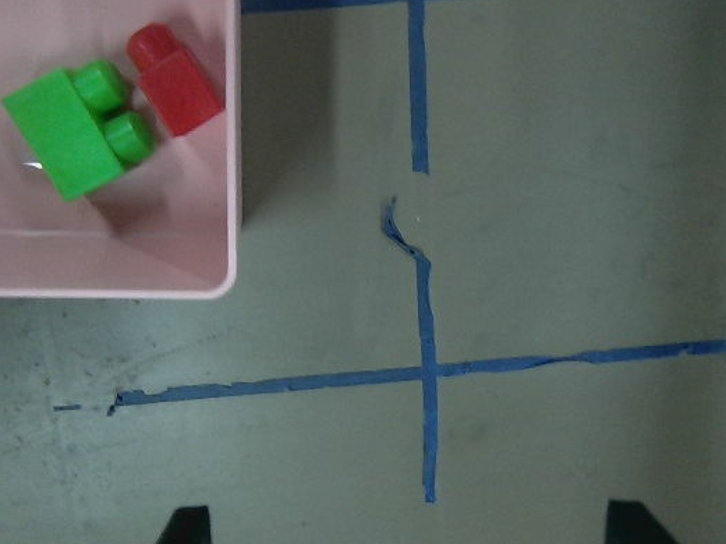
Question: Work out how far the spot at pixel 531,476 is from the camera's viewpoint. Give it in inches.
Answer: 18.1

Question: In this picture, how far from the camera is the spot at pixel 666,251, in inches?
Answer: 16.7

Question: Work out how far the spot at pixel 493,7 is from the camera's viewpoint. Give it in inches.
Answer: 14.9

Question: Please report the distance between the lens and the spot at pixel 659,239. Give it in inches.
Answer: 16.6

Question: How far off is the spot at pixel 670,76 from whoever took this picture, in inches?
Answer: 15.5

